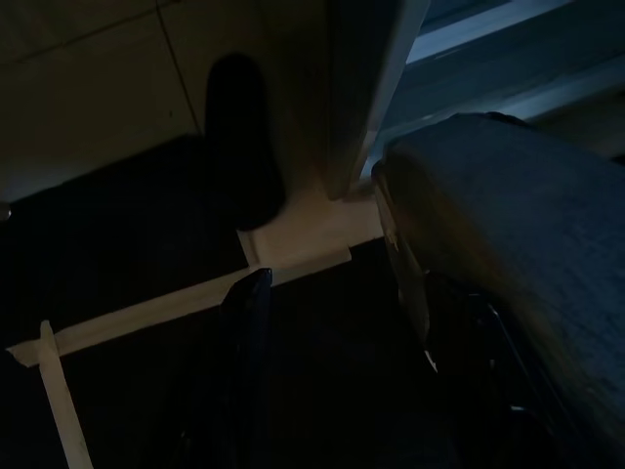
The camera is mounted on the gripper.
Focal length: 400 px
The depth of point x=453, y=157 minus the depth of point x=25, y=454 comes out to -14.4 in.
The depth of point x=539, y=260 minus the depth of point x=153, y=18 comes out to -17.4 in.
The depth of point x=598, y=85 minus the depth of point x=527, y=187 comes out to 11.9 in.
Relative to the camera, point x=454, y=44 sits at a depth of 7.9 in.
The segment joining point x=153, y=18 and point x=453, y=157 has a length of 21.3 in.
